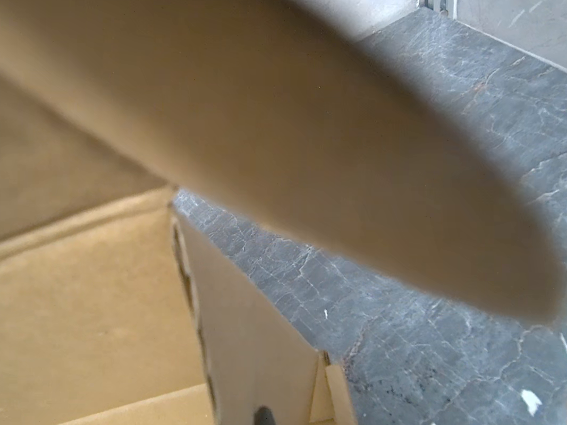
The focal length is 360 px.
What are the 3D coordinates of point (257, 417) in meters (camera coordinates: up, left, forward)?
(-0.044, 0.006, 0.081)

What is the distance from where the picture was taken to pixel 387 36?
0.441 m

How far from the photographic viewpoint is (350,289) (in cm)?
25.6

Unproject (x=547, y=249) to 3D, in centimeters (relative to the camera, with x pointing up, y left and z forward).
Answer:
(-2.2, -16.1, 23.6)

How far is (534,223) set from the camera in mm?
248

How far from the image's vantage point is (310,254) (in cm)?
28.4

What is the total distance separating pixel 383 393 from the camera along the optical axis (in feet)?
0.691

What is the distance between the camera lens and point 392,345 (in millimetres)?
226

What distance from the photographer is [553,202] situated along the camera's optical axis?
25.5cm

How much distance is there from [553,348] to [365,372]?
98 mm

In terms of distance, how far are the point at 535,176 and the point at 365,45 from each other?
251 millimetres

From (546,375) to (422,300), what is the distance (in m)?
0.067

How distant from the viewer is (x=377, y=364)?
0.727ft

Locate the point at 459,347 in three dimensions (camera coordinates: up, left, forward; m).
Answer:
(-0.074, -0.100, 0.215)

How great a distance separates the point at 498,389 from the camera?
0.198 metres
